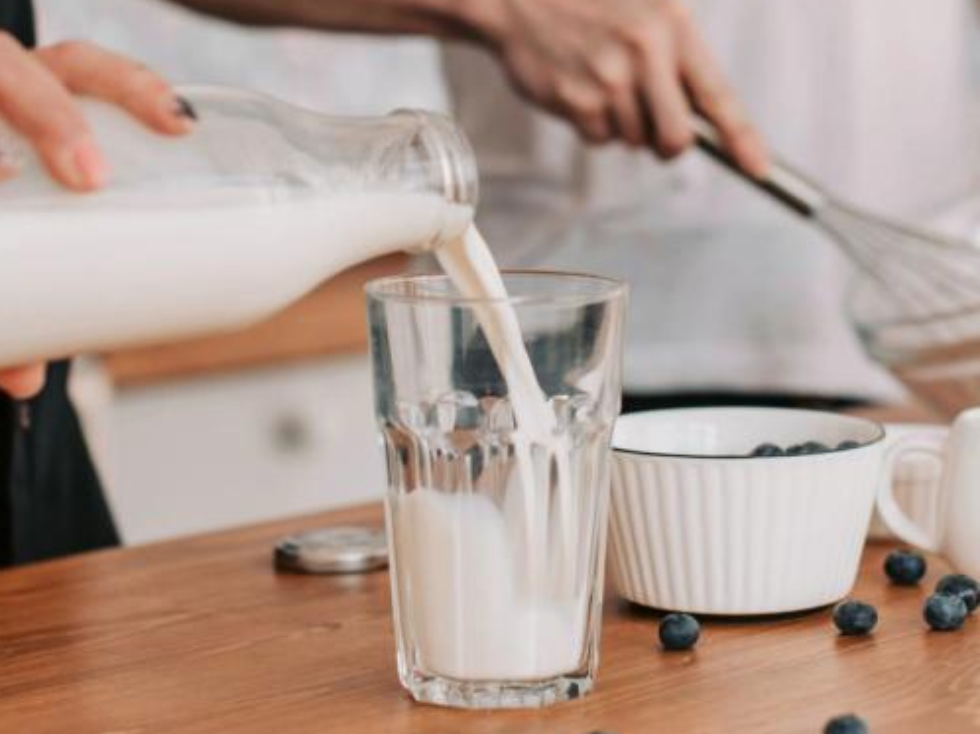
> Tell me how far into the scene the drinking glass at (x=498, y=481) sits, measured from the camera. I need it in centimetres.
Roughly 101.4 centimetres
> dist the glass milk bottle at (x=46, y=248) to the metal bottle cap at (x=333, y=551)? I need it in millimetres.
Roughly 311 millimetres
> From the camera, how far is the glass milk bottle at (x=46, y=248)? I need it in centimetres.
Roughly 93.5 centimetres
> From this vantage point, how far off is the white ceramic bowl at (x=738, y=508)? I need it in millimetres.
Roughly 1092 millimetres
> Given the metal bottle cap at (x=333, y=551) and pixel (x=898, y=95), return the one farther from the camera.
Pixel (x=898, y=95)
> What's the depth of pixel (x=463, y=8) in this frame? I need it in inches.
Roughly 58.2 inches
